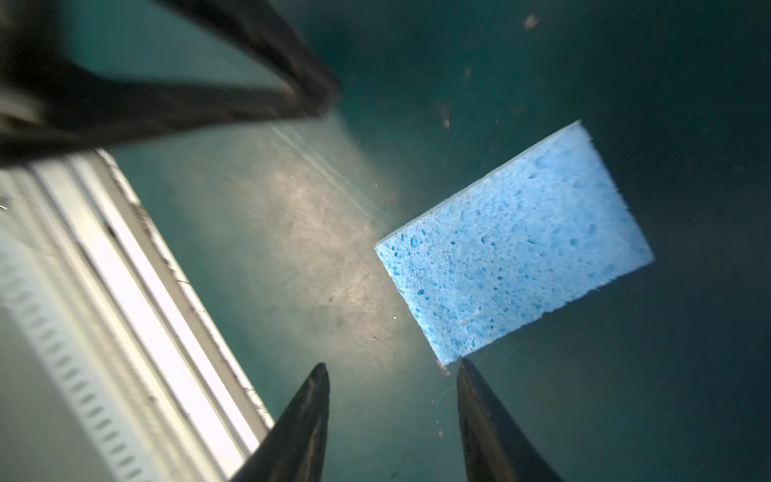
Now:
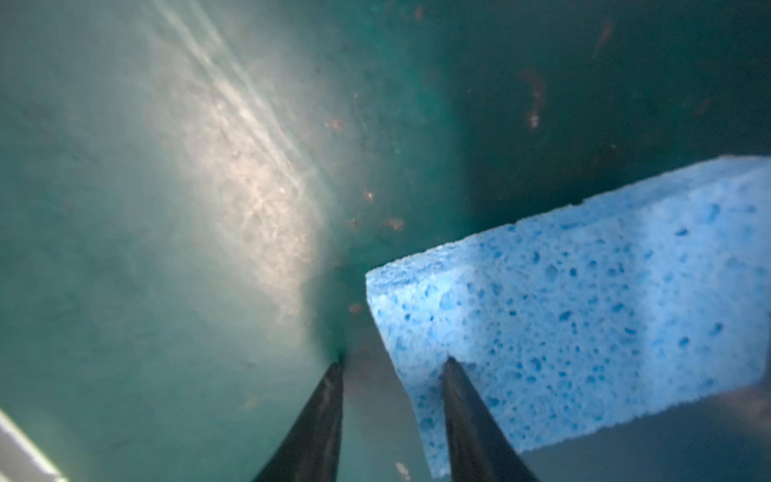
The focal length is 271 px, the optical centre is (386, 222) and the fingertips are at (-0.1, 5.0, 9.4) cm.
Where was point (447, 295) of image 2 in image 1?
[413, 238]
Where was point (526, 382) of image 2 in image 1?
[479, 288]
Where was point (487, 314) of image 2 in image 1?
[439, 246]
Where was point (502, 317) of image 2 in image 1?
[448, 246]
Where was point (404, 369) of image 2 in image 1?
[402, 288]
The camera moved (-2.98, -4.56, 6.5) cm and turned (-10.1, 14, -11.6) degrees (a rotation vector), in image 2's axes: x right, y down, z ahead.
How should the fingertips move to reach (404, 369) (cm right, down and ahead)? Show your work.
Same point in image 1: (402, 288)
Lens distortion: small
Without the rotation = (402, 288) rotated by (10.1, -14, 11.6) degrees = (327, 235)
Disparity in y = 235 - 369 = -134 px
Pixels from centre = 235 - 222 = 13 px
Depth = (focal length * move down - pixels from centre * move ahead) / disparity = (271 * (-4.56) - 13 * 6.5) / (-134) = (-1235.76 - 84.5) / (-134) = -1320.26 / (-134) = 9.9 cm
Right of the camera ~ 0.6 cm
Down from the camera ~ 5.0 cm
From the fingertips = (right, down, depth) - fingertips = (0.6, 5.0, 9.9) - (-0.1, 5.0, 9.4) = (0.7, 0.0, 0.5) cm
Would closing now pinch that exact spot? yes
